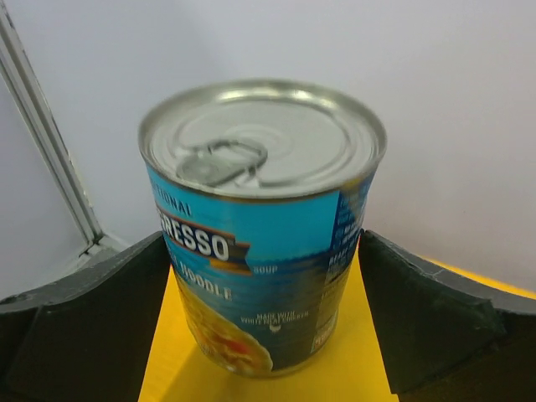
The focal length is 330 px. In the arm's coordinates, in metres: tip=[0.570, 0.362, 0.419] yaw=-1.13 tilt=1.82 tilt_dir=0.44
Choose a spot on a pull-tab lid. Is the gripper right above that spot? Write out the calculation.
Pull-tab lid: at (252, 138)
Going straight down, the gripper lands at: (263, 238)
Offset right in the picture ~ -0.005 m
Offset up in the picture ~ -0.008 m (as if seen from straight overhead; perspective puts the point's pixel above the landing spot)
Picture right, in the arm's axes = (cos(yaw), sin(yaw)) = (cos(-1.13), sin(-1.13)) = (0.427, -0.904)
Picture up, in the arm's axes = (-sin(yaw), cos(yaw)) = (0.904, 0.427)
Move = offset right * picture right + offset up * picture up = -0.005 * (0.427, -0.904) + (-0.008) * (0.904, 0.427) = (-0.009, 0.001) m
New position = tip + move = (0.570, 0.362) + (-0.009, 0.001) = (0.561, 0.363) m
Distance to move = sqrt((-0.009)**2 + 0.001**2) = 0.009 m
Lined up (within 0.02 m)? 0.009 < 0.02, so yes
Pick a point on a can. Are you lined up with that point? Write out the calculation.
Can: at (261, 165)
Going straight down, the gripper lands at: (263, 238)
Offset right in the picture ~ -0.001 m
Offset up in the picture ~ -0.024 m (as if seen from straight overhead; perspective puts the point's pixel above the landing spot)
Picture right, in the arm's axes = (cos(yaw), sin(yaw)) = (cos(-1.13), sin(-1.13)) = (0.427, -0.904)
Picture up, in the arm's axes = (-sin(yaw), cos(yaw)) = (0.904, 0.427)
Move = offset right * picture right + offset up * picture up = -0.001 * (0.427, -0.904) + (-0.024) * (0.904, 0.427) = (-0.022, -0.009) m
New position = tip + move = (0.570, 0.362) + (-0.022, -0.009) = (0.548, 0.353) m
Distance to move = sqrt((-0.022)**2 + (-0.009)**2) = 0.024 m
Lined up (within 0.02 m)? 0.024 >= 0.02, so no
